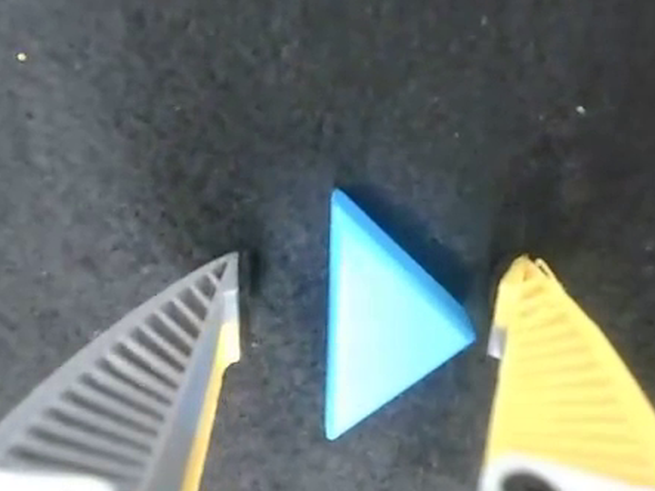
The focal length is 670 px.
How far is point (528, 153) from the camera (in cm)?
10.2
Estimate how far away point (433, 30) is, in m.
0.093
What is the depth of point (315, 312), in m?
0.115
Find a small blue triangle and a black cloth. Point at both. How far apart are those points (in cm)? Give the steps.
Small blue triangle: at (388, 320), depth ≈ 11.0 cm
Black cloth: at (49, 0), depth ≈ 9.1 cm
Difference in the image plane ≈ 6.8 cm
Depth difference = 11.0 - 9.1 = 1.9 cm
Distance = √(difference in the image plane² + depth difference²) = √(6.8² + 1.9²) = 7.1 cm
